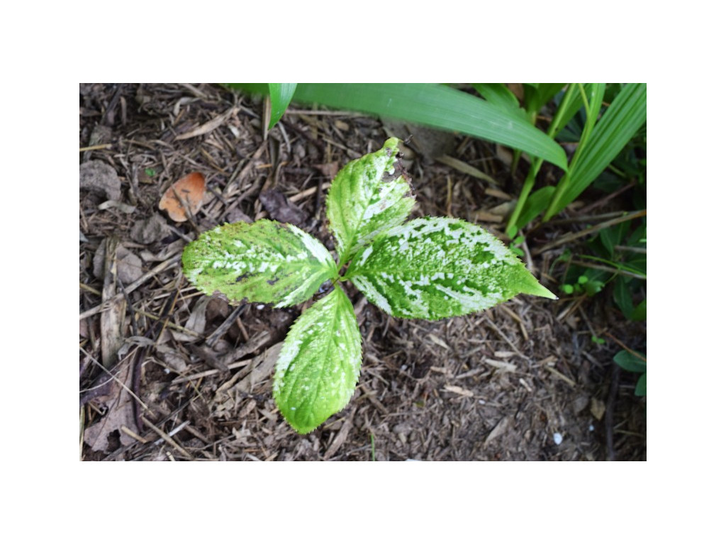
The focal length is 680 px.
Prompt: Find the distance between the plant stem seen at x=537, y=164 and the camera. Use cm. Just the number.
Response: 48.0

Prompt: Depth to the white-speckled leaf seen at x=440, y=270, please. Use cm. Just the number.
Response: 36.7

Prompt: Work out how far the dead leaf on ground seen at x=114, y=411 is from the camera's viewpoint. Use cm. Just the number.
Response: 42.4

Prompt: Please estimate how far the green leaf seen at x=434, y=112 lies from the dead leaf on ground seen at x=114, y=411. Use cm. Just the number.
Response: 27.4

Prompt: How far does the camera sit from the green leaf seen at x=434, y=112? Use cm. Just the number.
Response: 43.1

